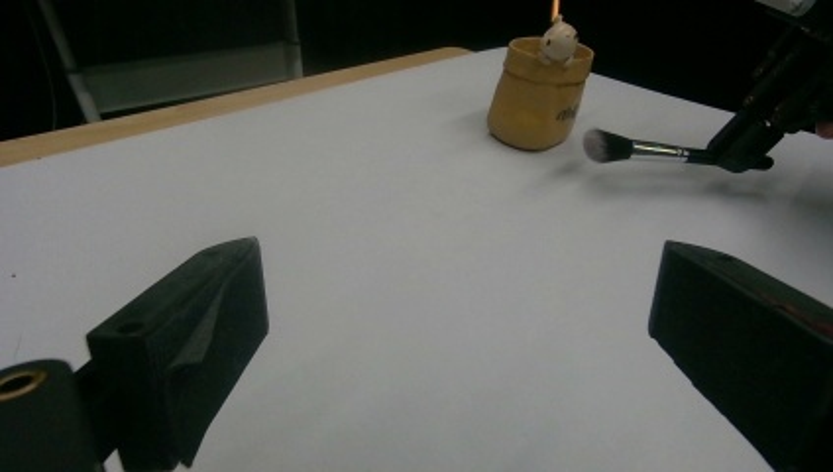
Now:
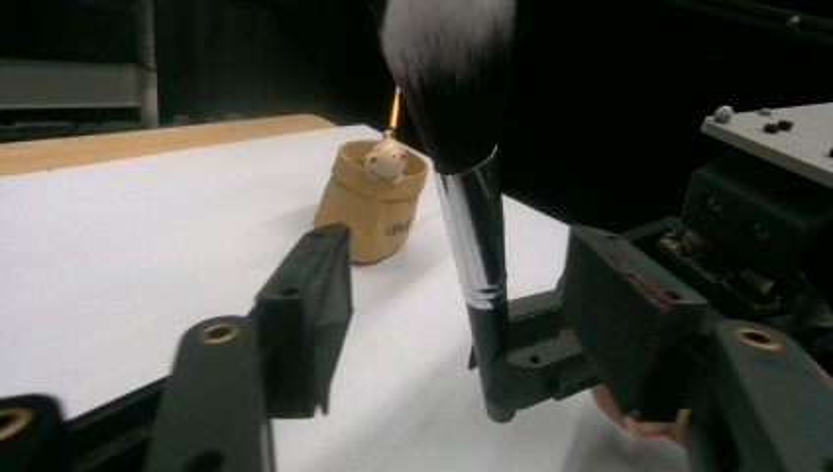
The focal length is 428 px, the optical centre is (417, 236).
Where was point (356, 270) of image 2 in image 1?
[530, 156]
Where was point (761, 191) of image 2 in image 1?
out of view
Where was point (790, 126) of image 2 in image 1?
out of view
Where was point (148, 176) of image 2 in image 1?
[344, 99]
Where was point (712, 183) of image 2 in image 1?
moved
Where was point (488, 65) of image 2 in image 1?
moved
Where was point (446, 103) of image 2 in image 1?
moved
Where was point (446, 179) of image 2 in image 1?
moved
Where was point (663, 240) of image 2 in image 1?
moved
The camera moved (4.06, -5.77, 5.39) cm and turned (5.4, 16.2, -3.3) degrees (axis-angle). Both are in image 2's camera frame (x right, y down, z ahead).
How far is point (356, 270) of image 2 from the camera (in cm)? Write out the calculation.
Match in image 1: (530, 156)
Lens distortion: small
Without the rotation = (530, 156) rotated by (-5.4, -16.2, 3.3) degrees = (409, 202)
Shift in y = 202 - 270 = -68 px
Pixels from centre = 202 - 236 = -34 px
Depth = (focal length * move down - pixels from centre * move ahead) / shift = (428 * (-5.77) - (-34) * 5.39) / (-68) = (-2469.56 - (-183.26)) / (-68) = -2286.3 / (-68) = 33.6 cm
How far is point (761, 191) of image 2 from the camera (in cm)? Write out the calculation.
Match in image 1: out of view, so can't triangulate
Estimated depth ≈ 15.1 cm
